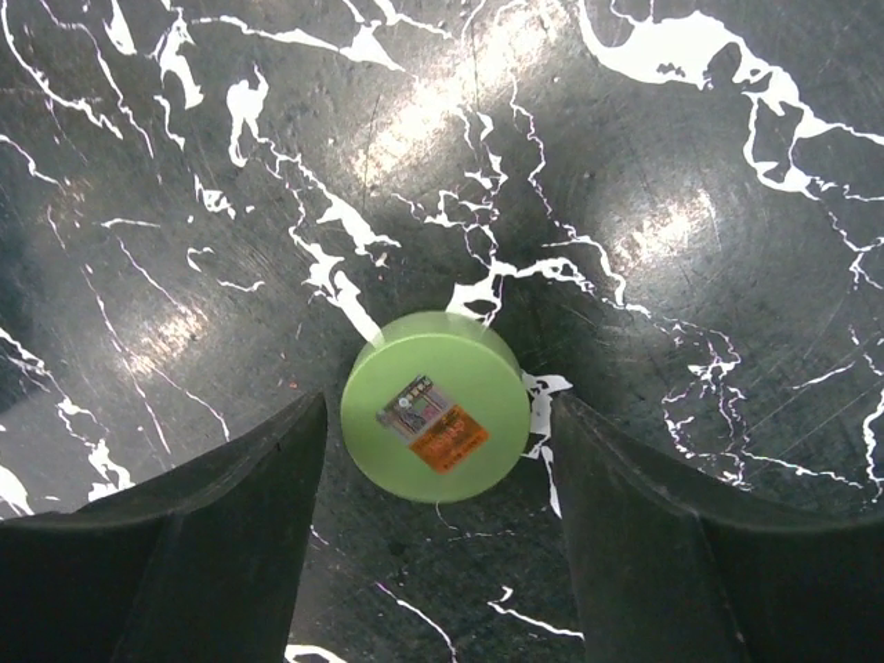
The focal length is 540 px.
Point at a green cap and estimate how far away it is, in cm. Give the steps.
Position in the image: (434, 406)
Edge pixels: (435, 312), (435, 502)
Size in the image = 502 − 312 = 190 px
Real size ≈ 5.0 cm
Distance = focal length × real size ÷ size in the image = 540 × 5.0 ÷ 190 = 14.2 cm
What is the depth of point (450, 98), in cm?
13.1
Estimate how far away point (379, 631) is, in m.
0.193
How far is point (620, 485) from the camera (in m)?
0.091
